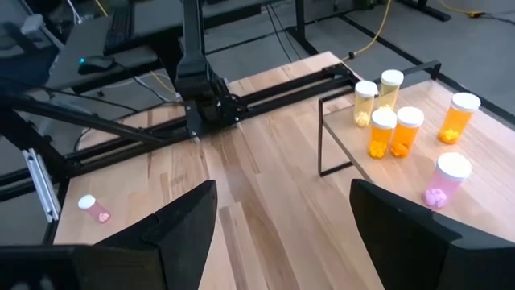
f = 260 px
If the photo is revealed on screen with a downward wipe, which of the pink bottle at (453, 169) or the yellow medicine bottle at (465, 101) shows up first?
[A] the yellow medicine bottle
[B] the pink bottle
A
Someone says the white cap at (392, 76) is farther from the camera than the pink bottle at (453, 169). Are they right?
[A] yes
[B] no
A
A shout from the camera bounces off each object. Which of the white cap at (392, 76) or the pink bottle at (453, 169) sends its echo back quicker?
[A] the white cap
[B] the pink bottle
B
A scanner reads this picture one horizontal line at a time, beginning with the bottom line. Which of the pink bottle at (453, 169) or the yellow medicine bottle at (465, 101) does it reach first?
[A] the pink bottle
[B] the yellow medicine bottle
A
